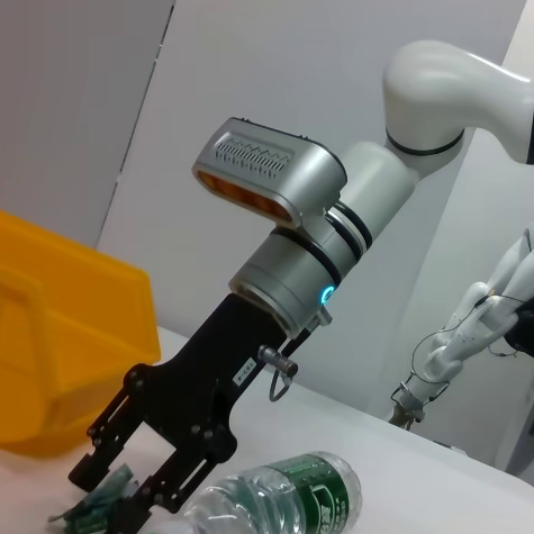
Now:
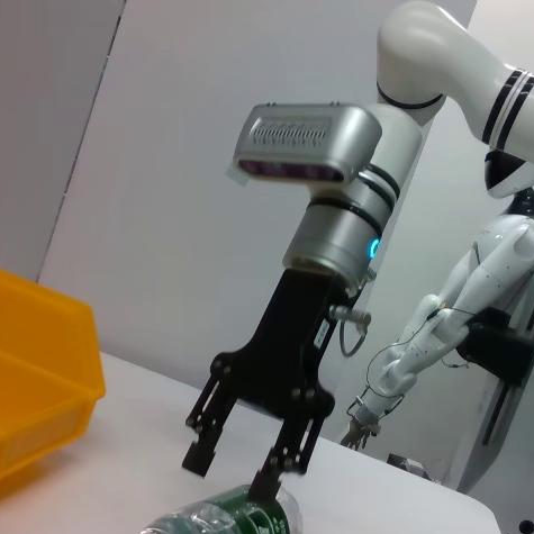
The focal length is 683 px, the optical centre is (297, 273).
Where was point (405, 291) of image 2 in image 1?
[452, 278]
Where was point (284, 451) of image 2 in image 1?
moved
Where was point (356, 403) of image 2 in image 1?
[401, 388]
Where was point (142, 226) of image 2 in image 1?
[194, 202]
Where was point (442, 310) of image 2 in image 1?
[490, 297]
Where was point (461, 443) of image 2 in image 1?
[507, 432]
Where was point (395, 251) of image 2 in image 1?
[443, 237]
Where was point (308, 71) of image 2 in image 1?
[362, 47]
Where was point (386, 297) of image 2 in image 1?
[433, 283]
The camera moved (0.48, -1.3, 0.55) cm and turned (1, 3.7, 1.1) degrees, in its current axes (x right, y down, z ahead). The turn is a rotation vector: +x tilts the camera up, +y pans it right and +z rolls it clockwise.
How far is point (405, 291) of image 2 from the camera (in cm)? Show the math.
Same point in image 1: (452, 278)
Lens distortion: small
Corrected for the turn = (452, 278) rotated by (-1, -3.7, -1.1) degrees = (406, 287)
Disparity in y = 287 - 291 = -4 px, too small to triangulate
Depth by eye: about 255.9 cm
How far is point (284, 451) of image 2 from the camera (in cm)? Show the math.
Same point in image 1: it moved, so can't triangulate
Depth by eye: about 44.8 cm
